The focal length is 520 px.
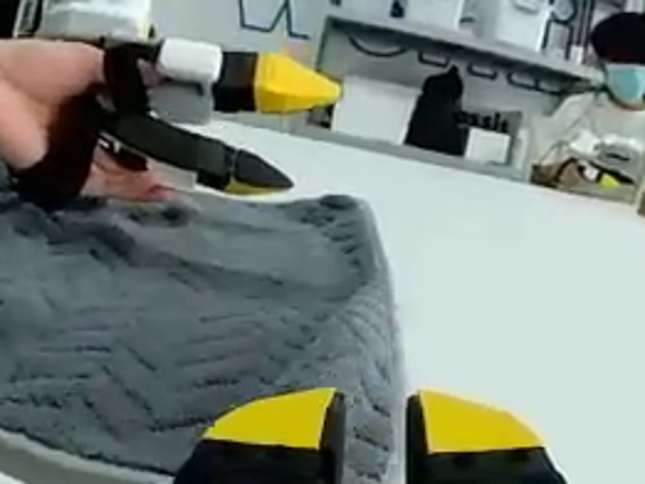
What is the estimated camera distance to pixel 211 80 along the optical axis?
0.25 metres

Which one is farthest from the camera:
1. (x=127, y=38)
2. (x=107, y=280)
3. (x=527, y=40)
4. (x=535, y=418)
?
(x=527, y=40)

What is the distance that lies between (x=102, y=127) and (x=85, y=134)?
0.040 feet

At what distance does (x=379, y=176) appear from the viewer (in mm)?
815

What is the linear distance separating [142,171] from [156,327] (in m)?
0.14

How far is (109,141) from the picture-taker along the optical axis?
285 mm

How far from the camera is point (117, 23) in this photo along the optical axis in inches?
10.43

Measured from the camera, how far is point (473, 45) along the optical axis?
2.13 m

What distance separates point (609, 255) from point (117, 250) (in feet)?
1.58

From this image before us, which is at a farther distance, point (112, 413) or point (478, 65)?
point (478, 65)

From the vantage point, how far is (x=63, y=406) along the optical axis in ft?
0.44

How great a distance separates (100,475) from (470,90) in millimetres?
3002

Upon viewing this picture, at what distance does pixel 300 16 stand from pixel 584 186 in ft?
6.69

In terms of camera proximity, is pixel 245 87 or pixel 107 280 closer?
pixel 107 280

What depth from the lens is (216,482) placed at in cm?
7.7

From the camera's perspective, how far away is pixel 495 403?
0.19 metres

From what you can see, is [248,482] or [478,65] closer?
[248,482]

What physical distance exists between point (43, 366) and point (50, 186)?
140 mm

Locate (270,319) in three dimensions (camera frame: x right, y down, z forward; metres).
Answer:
(-0.023, 0.035, 0.230)

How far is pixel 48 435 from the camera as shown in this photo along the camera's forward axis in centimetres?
12.0

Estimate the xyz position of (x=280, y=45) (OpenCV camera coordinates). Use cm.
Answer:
(-24.7, -109.5, 278.1)

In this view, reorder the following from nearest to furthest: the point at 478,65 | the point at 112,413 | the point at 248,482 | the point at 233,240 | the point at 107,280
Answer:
the point at 248,482 → the point at 112,413 → the point at 107,280 → the point at 233,240 → the point at 478,65

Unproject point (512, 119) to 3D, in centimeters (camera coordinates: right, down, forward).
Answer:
(104.4, -65.3, 267.1)
